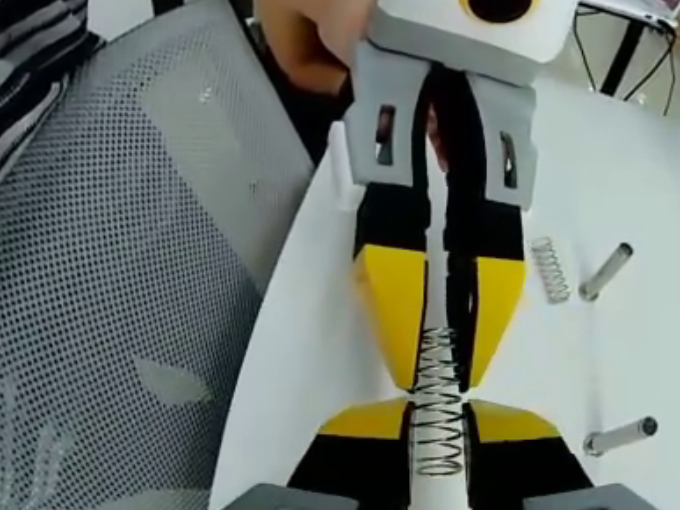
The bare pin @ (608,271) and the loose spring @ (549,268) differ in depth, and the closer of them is the bare pin.
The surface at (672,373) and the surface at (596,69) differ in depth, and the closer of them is the surface at (672,373).
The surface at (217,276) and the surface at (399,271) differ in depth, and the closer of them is the surface at (399,271).
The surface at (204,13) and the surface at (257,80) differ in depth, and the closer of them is the surface at (204,13).
